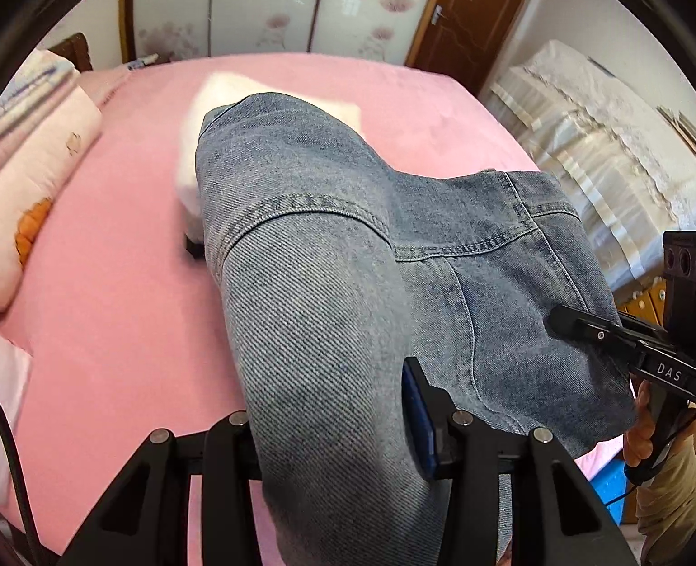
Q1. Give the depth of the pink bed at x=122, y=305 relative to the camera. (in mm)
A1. 356 mm

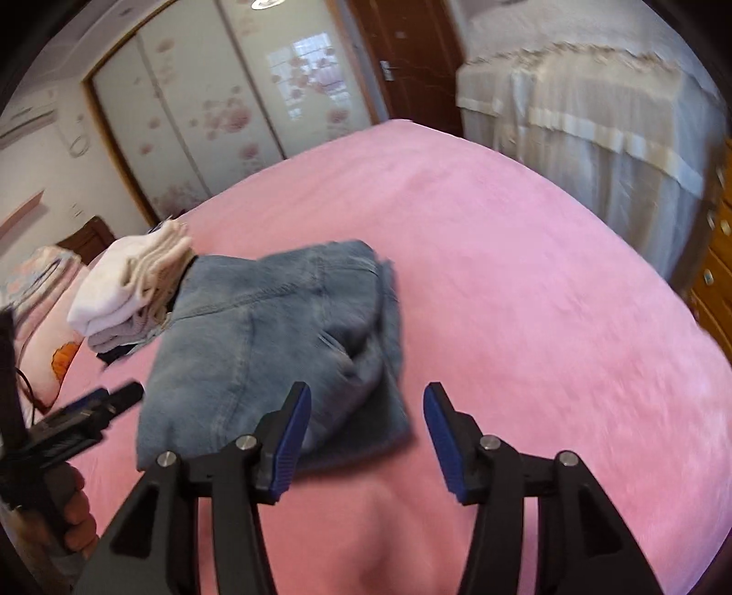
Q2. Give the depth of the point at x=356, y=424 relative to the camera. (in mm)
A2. 180 mm

